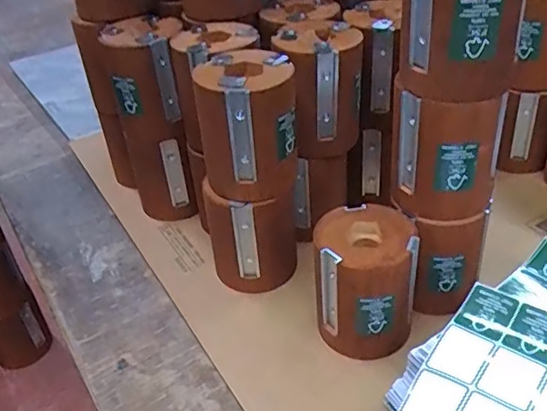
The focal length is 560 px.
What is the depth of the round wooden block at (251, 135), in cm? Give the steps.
Endpoints: (244, 49), (244, 202)
Real span ≈ 12.6 cm
Span in the image = 202 - 49 = 153 px
Depth = focal length * real span / span in the image = 560 * 12.6 / 153 = 46.1 cm
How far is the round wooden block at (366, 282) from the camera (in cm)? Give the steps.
Endpoints: (366, 204), (366, 360)
Real span ≈ 12.5 cm
Span in the image = 360 - 204 = 156 px
Depth = focal length * real span / span in the image = 560 * 12.5 / 156 = 44.9 cm
